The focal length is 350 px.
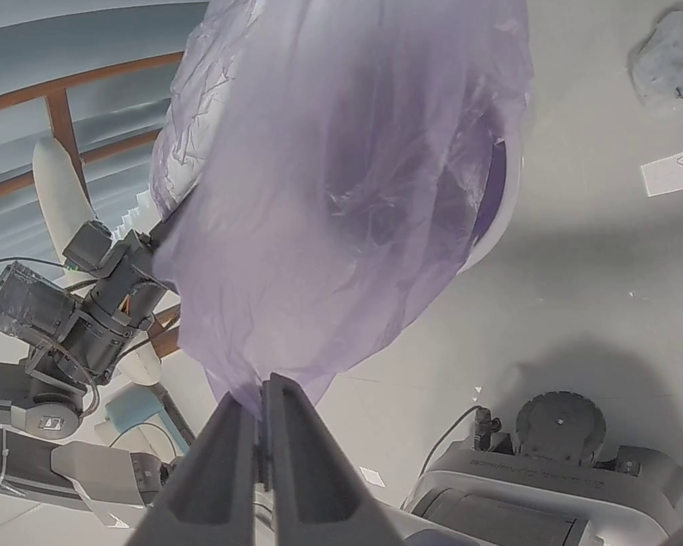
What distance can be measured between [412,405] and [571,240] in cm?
48.2

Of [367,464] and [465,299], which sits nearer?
[465,299]

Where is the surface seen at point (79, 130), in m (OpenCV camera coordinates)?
(-0.492, -0.260, 0.499)

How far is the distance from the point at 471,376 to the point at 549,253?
273mm

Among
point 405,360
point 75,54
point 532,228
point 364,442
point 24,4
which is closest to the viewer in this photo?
point 24,4

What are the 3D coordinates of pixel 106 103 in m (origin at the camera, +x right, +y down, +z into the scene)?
(-0.420, -0.300, 0.485)

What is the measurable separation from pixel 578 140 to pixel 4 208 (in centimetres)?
99.9

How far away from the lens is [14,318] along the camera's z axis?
8.49 inches

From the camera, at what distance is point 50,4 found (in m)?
0.17

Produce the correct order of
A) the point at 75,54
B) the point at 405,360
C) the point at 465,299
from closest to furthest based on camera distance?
the point at 75,54
the point at 465,299
the point at 405,360

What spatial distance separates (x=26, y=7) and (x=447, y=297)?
663 millimetres

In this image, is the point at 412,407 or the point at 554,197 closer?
the point at 554,197

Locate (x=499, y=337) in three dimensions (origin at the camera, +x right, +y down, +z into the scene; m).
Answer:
(0.254, 0.106, 0.553)

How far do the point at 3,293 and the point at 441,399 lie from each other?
0.72 metres

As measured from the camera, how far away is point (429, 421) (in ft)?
2.43

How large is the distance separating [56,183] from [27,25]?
0.19 m

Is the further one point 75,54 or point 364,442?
point 364,442

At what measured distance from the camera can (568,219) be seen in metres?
0.41

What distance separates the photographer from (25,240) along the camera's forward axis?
0.73 meters

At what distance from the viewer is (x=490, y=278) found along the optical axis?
20.48 inches

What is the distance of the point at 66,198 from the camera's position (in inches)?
12.34

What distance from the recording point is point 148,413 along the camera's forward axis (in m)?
2.74

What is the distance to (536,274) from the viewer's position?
472 millimetres
